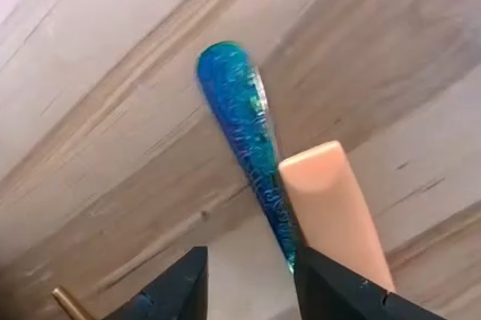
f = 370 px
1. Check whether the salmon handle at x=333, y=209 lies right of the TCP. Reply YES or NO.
YES
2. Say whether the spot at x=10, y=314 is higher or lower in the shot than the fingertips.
Lower.
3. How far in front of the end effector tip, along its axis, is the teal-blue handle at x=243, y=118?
About 19 mm.
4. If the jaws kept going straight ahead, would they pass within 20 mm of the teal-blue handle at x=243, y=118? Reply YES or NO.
NO
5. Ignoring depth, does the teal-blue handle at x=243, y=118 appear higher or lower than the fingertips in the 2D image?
Higher.
